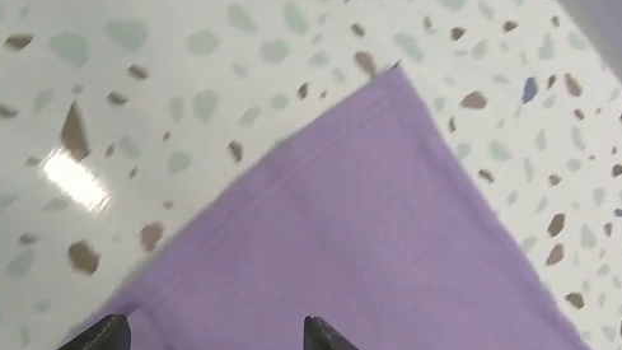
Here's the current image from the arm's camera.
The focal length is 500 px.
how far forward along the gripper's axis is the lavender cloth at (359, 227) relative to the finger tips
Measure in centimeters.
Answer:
14.2 cm
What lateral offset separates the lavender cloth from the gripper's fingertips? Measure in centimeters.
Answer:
right by 8.5 cm
